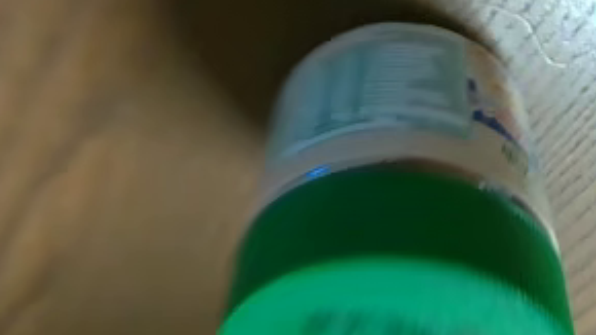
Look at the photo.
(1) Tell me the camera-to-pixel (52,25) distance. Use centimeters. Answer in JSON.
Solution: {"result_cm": 18}
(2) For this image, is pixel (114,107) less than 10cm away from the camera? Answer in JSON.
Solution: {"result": false}
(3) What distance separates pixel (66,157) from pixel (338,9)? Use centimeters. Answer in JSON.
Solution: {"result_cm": 10}
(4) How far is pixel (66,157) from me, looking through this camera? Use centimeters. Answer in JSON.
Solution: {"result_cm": 21}
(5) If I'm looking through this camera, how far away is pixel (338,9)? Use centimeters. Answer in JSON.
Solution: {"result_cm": 17}
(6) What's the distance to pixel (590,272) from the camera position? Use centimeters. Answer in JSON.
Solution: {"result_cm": 21}
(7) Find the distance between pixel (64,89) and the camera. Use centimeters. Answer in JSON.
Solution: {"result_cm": 19}
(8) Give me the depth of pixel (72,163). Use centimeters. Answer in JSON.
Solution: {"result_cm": 21}
